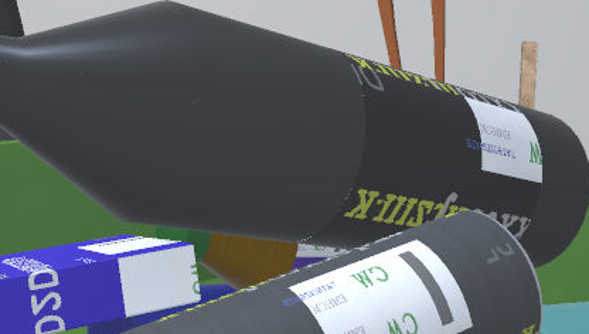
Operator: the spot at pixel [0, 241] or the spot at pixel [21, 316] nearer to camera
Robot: The spot at pixel [21, 316].
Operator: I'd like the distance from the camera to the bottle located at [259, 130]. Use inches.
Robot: Roughly 13.2 in.
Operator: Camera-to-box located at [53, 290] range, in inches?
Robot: Roughly 13.1 in.
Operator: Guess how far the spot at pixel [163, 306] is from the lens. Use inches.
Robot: Roughly 13.8 in.
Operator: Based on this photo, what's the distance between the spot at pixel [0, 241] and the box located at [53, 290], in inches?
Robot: Roughly 11.2 in.
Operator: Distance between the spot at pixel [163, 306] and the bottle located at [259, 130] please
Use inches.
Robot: Roughly 3.1 in.
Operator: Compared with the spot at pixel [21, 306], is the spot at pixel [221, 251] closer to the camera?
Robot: No.
